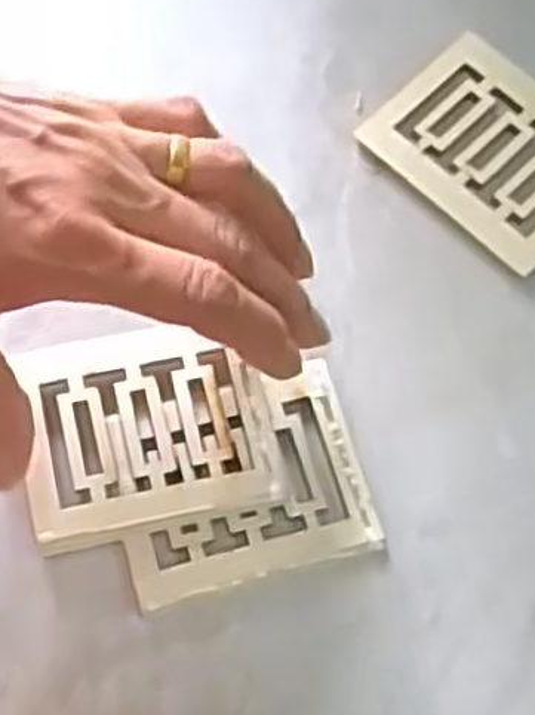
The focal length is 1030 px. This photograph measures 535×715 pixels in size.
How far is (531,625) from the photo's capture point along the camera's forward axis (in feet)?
1.085

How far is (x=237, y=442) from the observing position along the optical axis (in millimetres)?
334

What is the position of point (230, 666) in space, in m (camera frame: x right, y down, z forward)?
(-0.012, 0.095, 0.319)

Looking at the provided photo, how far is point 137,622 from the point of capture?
1.046 ft

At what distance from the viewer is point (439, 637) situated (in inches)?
12.83

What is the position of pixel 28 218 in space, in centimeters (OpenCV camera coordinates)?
(-6.2, -3.6, 26.2)

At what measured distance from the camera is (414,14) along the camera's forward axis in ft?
1.341

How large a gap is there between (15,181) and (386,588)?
0.556 feet

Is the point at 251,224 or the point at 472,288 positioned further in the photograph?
the point at 472,288

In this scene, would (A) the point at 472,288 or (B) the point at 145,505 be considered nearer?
(B) the point at 145,505

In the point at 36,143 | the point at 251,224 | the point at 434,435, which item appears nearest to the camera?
the point at 36,143

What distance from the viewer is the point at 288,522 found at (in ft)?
1.086

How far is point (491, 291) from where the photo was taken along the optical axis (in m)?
0.372

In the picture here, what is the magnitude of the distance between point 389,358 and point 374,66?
0.382ft

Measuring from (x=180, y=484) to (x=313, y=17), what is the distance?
193mm

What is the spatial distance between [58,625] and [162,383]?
3.30 inches

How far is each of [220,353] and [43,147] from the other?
0.101 m

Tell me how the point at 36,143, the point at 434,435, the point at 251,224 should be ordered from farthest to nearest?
the point at 434,435, the point at 251,224, the point at 36,143

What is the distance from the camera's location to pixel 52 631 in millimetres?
313

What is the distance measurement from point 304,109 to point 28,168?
148 mm

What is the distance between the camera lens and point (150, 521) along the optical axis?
0.321 metres

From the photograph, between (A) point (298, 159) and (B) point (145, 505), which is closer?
(B) point (145, 505)

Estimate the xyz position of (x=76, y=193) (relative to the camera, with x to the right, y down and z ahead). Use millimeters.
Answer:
(-51, -43, 268)
